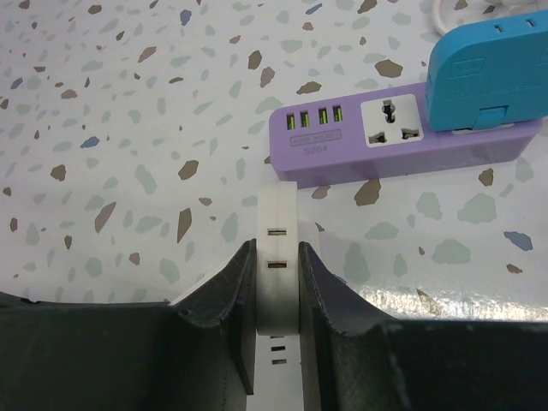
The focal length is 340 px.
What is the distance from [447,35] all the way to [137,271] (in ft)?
0.794

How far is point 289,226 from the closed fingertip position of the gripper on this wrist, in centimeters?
2.2

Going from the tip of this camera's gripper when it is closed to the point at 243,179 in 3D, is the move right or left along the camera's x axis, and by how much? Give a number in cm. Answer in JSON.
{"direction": "left", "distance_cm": 2.6}

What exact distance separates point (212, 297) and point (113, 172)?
0.786ft

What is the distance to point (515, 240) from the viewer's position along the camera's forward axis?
19.6 cm

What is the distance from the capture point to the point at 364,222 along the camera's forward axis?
0.725ft

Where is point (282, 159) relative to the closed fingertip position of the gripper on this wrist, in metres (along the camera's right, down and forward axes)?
(0.002, -0.051, 0.067)

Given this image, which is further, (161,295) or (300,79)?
(300,79)

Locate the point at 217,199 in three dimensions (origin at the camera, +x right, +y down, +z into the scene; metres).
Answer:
(-0.048, -0.008, 0.252)

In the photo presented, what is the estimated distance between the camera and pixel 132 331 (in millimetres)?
34

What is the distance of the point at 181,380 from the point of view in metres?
0.031

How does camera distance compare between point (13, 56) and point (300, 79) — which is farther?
point (13, 56)

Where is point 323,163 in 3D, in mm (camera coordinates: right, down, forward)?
(26, -29, 209)

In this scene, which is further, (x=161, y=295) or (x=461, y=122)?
(x=161, y=295)

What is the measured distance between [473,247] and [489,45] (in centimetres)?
11.2

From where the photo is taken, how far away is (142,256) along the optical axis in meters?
0.251

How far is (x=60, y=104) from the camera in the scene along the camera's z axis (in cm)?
33.0

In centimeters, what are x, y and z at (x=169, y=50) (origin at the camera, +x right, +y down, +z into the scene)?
(-10.7, -15.3, 31.9)

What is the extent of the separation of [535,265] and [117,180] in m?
0.302

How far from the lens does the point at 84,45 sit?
353mm

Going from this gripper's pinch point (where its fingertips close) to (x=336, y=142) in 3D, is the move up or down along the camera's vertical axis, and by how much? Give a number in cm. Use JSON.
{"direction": "up", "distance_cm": 6.1}

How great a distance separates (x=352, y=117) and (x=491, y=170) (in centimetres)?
9.5

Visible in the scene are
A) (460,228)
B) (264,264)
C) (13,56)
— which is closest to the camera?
(264,264)

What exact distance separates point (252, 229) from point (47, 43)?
33.8 cm

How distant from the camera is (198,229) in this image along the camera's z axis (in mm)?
248

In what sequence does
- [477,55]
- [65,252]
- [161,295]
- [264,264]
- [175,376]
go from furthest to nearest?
[65,252] > [161,295] > [477,55] > [264,264] > [175,376]

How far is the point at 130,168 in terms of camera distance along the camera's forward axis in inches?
11.11
